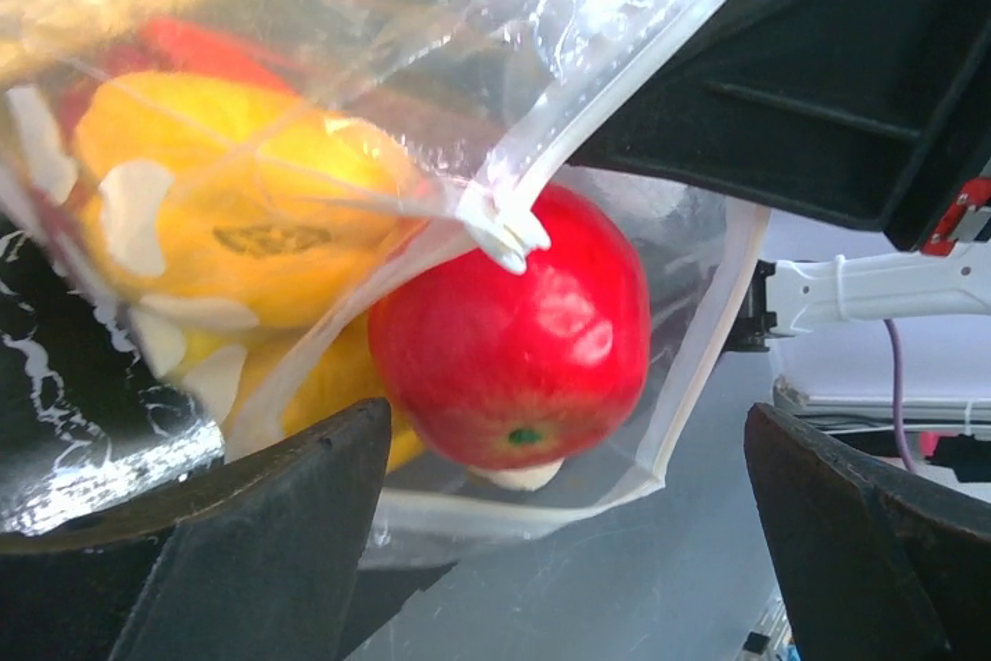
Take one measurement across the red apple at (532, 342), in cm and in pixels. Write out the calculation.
Actual size ≈ 6.8 cm
Edges: (413, 424), (641, 268)
Apparent size = √((641 - 413)² + (424 - 268)²) = 276 px
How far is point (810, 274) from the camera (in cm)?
51.5
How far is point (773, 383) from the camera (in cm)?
89.7
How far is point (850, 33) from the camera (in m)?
0.13
